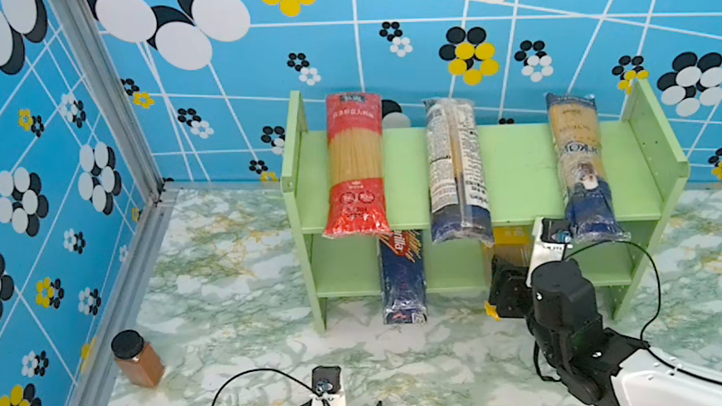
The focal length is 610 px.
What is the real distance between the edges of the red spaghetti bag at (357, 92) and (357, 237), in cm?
26.5
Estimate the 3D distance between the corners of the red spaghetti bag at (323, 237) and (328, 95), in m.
0.26
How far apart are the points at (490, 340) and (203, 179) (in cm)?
67.9
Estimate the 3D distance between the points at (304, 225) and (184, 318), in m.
0.37
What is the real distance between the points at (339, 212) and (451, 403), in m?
0.36
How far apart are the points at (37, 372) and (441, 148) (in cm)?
68.0
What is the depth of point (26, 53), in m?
0.87
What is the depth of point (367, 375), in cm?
97.0
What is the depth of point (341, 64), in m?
1.06
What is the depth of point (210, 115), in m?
1.15
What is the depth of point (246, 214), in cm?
117.7
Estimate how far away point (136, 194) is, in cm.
122.5
